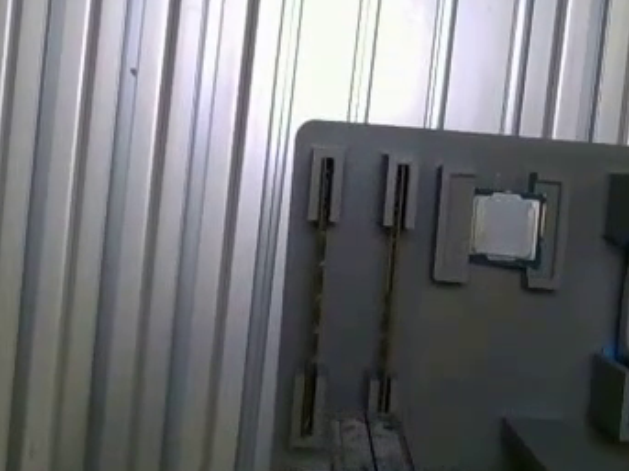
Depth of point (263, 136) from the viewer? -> 36.5 cm.
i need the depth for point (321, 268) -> 36.2 cm.
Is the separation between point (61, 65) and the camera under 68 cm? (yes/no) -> Yes.
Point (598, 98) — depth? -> 36.7 cm.
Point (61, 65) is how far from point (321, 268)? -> 16.6 cm.
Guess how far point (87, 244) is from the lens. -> 36.8 cm.
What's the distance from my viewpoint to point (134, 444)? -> 37.6 cm.
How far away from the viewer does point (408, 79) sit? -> 36.4 cm.
